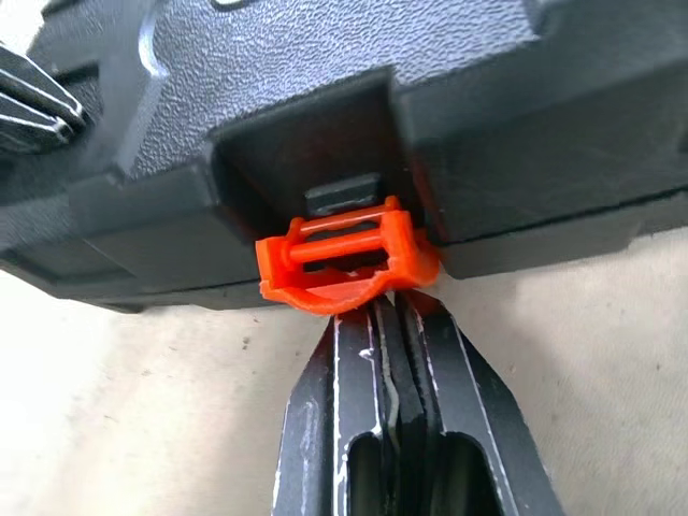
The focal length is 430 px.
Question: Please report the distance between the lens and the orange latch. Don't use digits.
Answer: eight centimetres

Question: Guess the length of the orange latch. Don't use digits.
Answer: three centimetres

